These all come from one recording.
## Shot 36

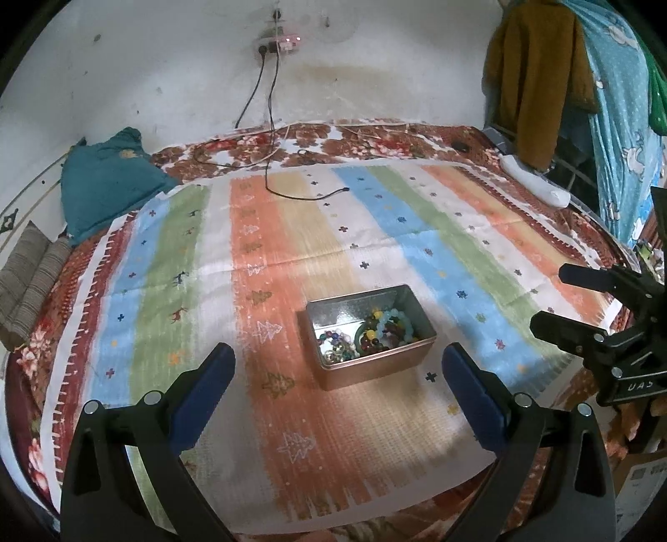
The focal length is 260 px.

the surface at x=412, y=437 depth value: 9.4 inches
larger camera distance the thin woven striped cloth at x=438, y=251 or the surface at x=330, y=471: The thin woven striped cloth at x=438, y=251
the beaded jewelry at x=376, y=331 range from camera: 13.4 inches
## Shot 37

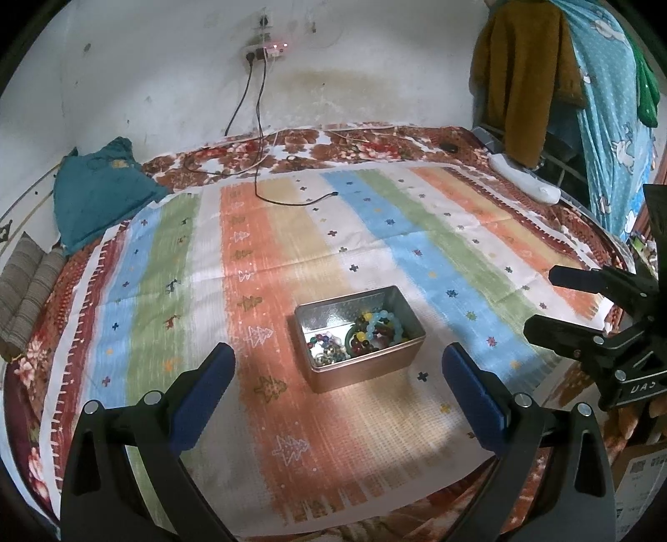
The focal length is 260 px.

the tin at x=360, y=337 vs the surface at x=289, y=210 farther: The surface at x=289, y=210
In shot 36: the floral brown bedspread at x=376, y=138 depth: 37.2 inches
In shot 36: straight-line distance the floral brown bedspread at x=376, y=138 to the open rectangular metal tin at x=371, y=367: 37.6 inches
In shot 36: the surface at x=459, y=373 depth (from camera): 3.6 inches
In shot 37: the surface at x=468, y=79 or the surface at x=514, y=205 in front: The surface at x=514, y=205
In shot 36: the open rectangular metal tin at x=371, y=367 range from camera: 10.8 inches
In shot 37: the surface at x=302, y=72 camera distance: 31.9 inches
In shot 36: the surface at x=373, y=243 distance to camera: 19.5 inches
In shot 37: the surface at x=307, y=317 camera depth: 12.7 inches
